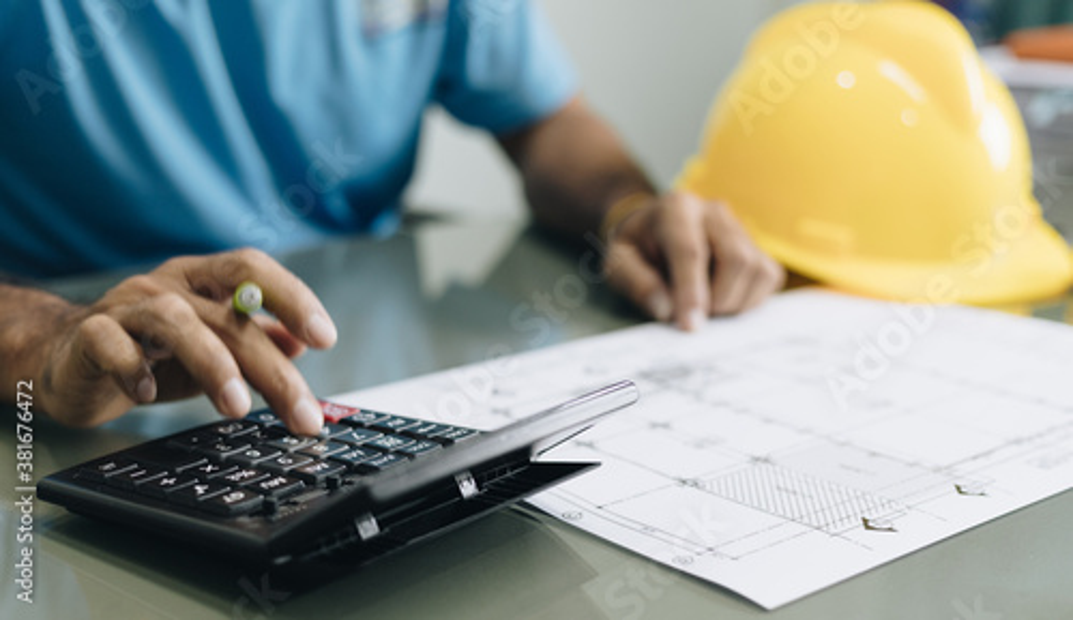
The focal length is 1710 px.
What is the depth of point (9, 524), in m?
0.661
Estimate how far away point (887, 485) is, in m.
0.682
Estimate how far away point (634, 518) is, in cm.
65.6
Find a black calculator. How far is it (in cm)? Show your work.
Location: (325, 481)
Opposite edges: (41, 498), (634, 400)
Apparent size = sqrt((634 - 41)^2 + (498 - 400)^2) = 601 px
True size: about 22.0 cm
Depth = focal length * true size / apparent size = 1710 * 22.0 / 601 = 62.6 cm
